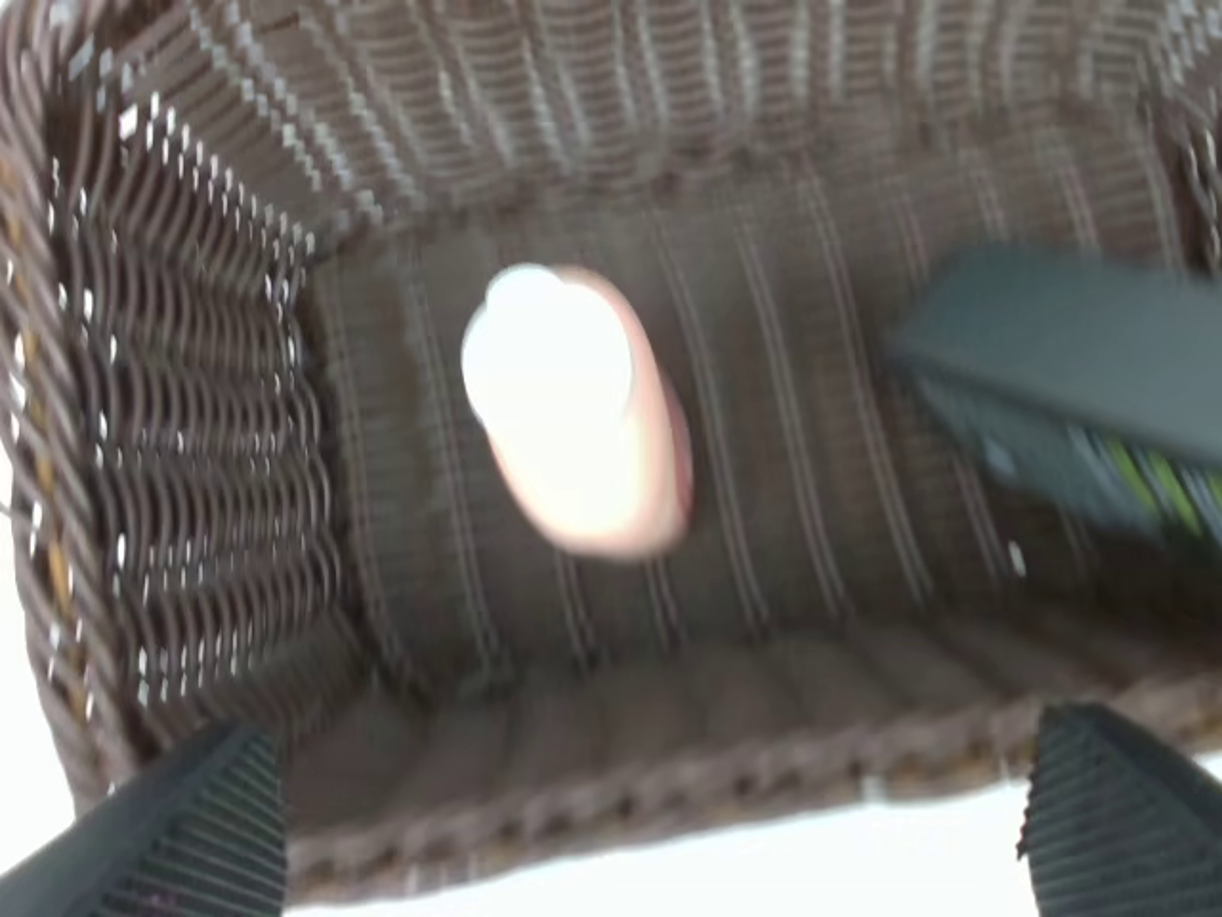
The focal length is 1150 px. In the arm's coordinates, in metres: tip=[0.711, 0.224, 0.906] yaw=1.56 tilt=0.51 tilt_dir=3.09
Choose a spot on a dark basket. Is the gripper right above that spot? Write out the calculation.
Dark basket: at (264, 201)
Going straight down, the gripper lands at: (617, 656)
Gap right in the image: about -0.085 m
Gap up in the image: about 0.112 m
Image right, in the arm's axes = (cos(yaw), sin(yaw)) = (cos(1.56), sin(1.56)) = (0.011, 1.000)
Image up, in the arm's axes = (-sin(yaw), cos(yaw)) = (-1.000, 0.011)
Move = gap right * image right + gap up * image up = -0.085 * (0.011, 1.000) + 0.112 * (-1.000, 0.011) = (-0.113, -0.084) m
Goal = tip + move = (0.711, 0.224) + (-0.113, -0.084) = (0.598, 0.140) m
Distance to move = sqrt((-0.113)^2 + (-0.084)^2) = 0.141 m
Lined up (within 0.02 m)? 0.141 >= 0.02, so no
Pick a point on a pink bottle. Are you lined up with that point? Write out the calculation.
Pink bottle: at (575, 405)
Going straight down, the gripper lands at: (617, 656)
Gap right in the image: about -0.008 m
Gap up in the image: about 0.046 m
Image right, in the arm's axes = (cos(yaw), sin(yaw)) = (cos(1.56), sin(1.56)) = (0.011, 1.000)
Image up, in the arm's axes = (-sin(yaw), cos(yaw)) = (-1.000, 0.011)
Move = gap right * image right + gap up * image up = -0.008 * (0.011, 1.000) + 0.046 * (-1.000, 0.011) = (-0.046, -0.007) m
Goal = tip + move = (0.711, 0.224) + (-0.046, -0.007) = (0.665, 0.217) m
Distance to move = sqrt((-0.046)^2 + (-0.007)^2) = 0.047 m
Lined up (within 0.02 m)? 0.047 >= 0.02, so no
